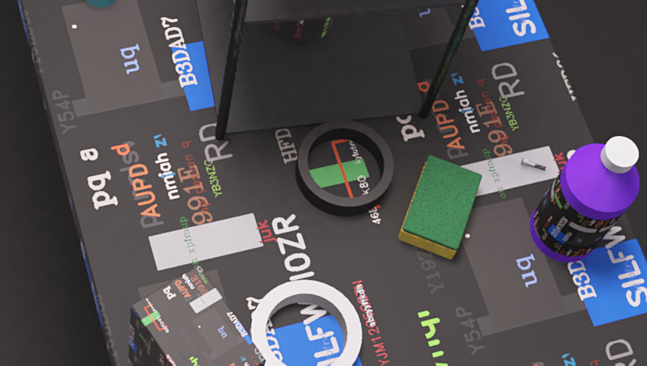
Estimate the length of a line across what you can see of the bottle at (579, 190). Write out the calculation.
Physical size ~ 6.7 cm
Edges: (558, 174), (616, 220)
Size in the image = sqrt((616 - 558)**2 + (220 - 174)**2) = 74 px
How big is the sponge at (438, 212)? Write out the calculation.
Physical size ~ 9.0 cm
Edges: (425, 248), (456, 164)
Size in the image = sqrt((456 - 425)**2 + (248 - 164)**2) = 90 px
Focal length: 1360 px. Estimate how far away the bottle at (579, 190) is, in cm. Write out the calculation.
Depth = focal length * physical size / size in the image = 1360 * 6.7 / 74 = 123.1 cm
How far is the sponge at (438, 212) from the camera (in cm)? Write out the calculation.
Depth = focal length * physical size / size in the image = 1360 * 9.0 / 90 = 136.0 cm
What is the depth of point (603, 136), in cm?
217.5
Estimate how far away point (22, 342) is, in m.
1.893
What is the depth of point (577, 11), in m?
2.274
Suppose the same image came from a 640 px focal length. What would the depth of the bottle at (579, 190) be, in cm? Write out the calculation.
Depth = focal length * physical size / size in the image = 640 * 6.7 / 74 = 57.9 cm
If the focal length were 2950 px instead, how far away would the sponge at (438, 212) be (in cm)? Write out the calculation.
Depth = focal length * physical size / size in the image = 2950 * 9.0 / 90 = 295.0 cm
